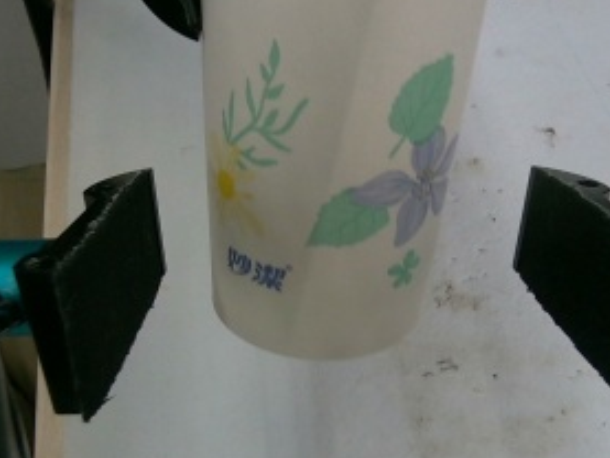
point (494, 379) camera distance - 20.7 centimetres
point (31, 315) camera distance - 6.3 centimetres
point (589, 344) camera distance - 7.4 centimetres
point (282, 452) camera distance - 19.2 centimetres
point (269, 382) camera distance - 20.3 centimetres
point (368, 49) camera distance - 7.1 centimetres
